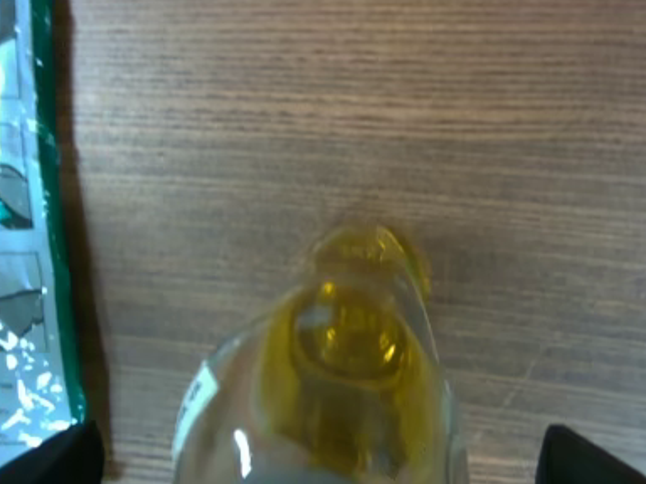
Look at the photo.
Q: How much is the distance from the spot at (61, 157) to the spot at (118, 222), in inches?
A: 1.3 in
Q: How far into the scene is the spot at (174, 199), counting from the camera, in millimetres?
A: 206 mm
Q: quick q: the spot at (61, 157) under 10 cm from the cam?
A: no
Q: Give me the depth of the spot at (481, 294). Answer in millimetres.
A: 196 mm
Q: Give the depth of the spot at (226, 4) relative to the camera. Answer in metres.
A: 0.193 m
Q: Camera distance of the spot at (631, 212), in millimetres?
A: 185 mm
